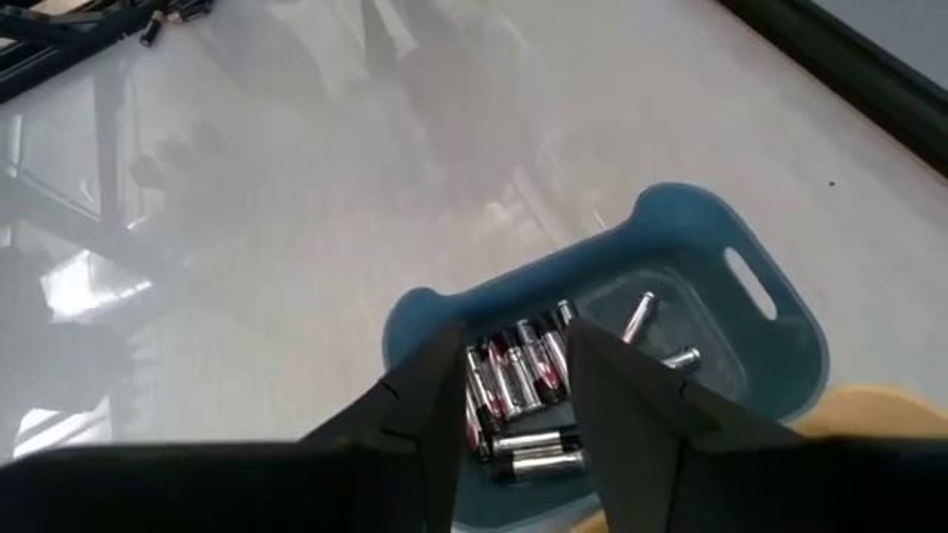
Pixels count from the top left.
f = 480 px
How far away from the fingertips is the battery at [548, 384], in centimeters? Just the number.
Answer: 12.6
